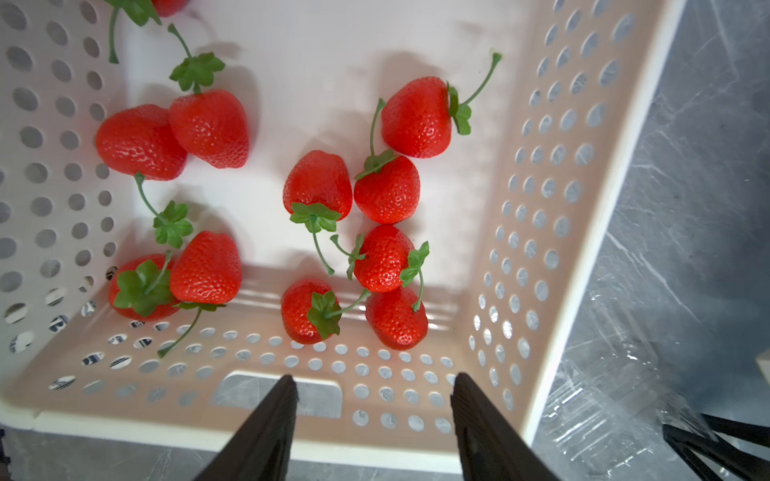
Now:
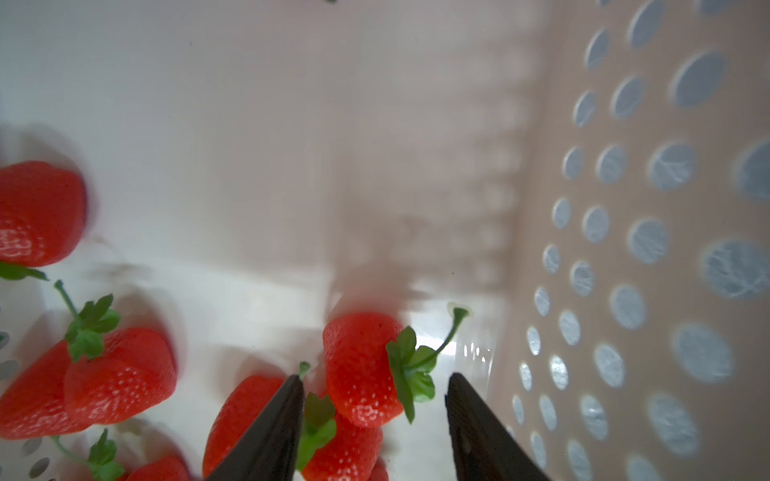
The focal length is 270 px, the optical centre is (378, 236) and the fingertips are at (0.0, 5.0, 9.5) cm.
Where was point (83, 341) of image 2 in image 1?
[192, 73]
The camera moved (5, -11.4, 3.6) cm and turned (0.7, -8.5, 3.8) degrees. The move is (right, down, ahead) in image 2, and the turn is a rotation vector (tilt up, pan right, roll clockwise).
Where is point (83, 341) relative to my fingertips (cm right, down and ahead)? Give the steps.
In image 1: (192, 73)
Lens distortion: small
Without the rotation = (192, 73) rotated by (-0.7, 8.5, -3.8) degrees = (238, 101)
Shift in y = 101 − 341 = -240 px
Pixels from centre = 101 − 236 = -135 px
Depth = (focal length × move down − pixels from centre × move ahead) / shift = (270 × (-11.4) − (-135) × 3.6) / (-240) = (-3078 − (-486)) / (-240) = -2592 / (-240) = 10.8 cm
Right of the camera ≈ -11.8 cm
Down from the camera ≈ 3.9 cm
Offset = (right, down, depth) − fingertips = (-11.8, 3.9, 10.8) − (0.0, 5.0, 9.5) = (-11.8, -1.1, 1.3) cm
Would the fingertips close on that exact spot? no
